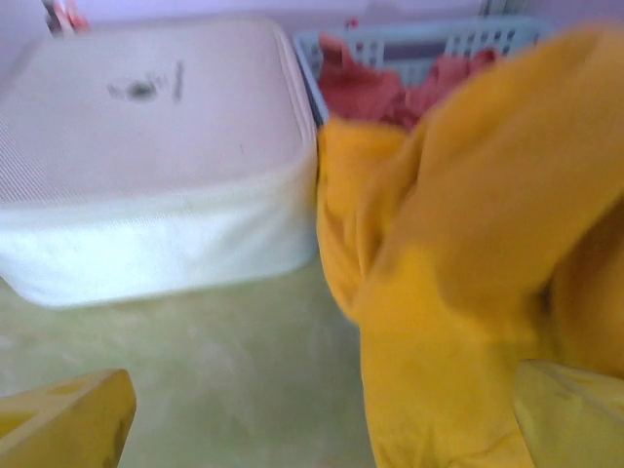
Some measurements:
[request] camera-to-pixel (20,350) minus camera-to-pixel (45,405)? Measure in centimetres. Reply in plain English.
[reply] The depth gap between pixel (45,405) and the farther pixel (20,350) is 16.2 centimeters.
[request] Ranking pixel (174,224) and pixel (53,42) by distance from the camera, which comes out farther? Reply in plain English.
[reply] For pixel (174,224) versus pixel (53,42), the deeper object is pixel (53,42).
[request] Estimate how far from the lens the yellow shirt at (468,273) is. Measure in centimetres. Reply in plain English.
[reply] The z-distance from the camera to the yellow shirt at (468,273) is 11.2 centimeters.
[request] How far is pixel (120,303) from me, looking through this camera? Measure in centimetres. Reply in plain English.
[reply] The scene depth at pixel (120,303) is 25.7 centimeters.
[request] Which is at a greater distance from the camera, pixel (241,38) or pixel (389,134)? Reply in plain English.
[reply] Of pixel (241,38) and pixel (389,134), the more remote from the camera is pixel (241,38).
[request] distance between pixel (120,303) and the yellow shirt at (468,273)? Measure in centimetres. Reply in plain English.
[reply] Taking depth into account, pixel (120,303) and the yellow shirt at (468,273) are 23.2 centimeters apart.
